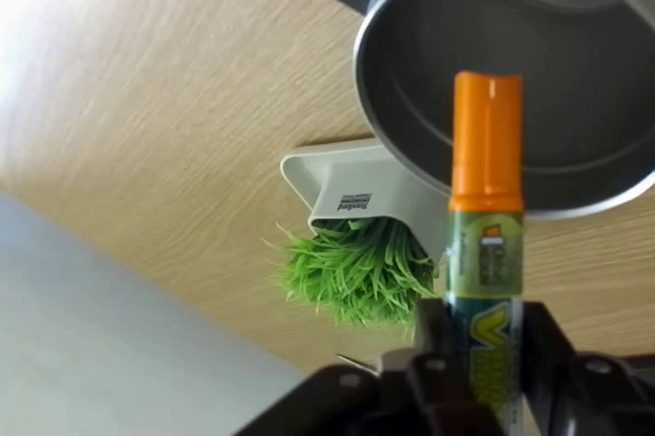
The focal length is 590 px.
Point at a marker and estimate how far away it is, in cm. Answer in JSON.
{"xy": [485, 264], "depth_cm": 14.8}
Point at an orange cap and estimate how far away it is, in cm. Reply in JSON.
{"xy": [488, 94], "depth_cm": 15.0}
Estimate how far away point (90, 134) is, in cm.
50.0
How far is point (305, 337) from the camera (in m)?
0.742
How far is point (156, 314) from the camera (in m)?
0.908
